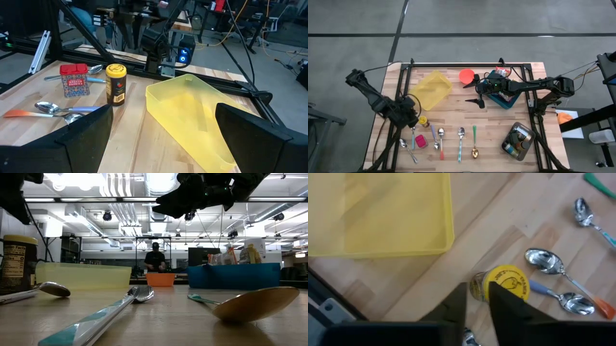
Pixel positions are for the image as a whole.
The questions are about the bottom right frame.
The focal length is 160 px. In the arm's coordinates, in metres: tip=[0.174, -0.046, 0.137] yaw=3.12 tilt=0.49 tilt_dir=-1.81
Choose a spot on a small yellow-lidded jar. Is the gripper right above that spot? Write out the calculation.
Small yellow-lidded jar: at (510, 279)
Going straight down, the gripper lands at: (459, 284)
Error right in the image ≈ 0.044 m
Error up in the image ≈ 0.006 m
Image right, in the arm's axes = (cos(yaw), sin(yaw)) = (cos(3.12), sin(3.12)) = (-1.000, 0.022)
Image up, in the arm's axes = (-sin(yaw), cos(yaw)) = (-0.022, -1.000)
Move = error right × image right + error up × image up = 0.044 × (-1.000, 0.022) + 0.006 × (-0.022, -1.000) = (-0.044, -0.005) m
Target = tip + move = (0.174, -0.046) + (-0.044, -0.005) = (0.130, -0.051) m
Length of the move = √((-0.044)² + (-0.005)²) = 0.044 m
Lined up (within 0.02 m)? 0.044 ≥ 0.02, so no
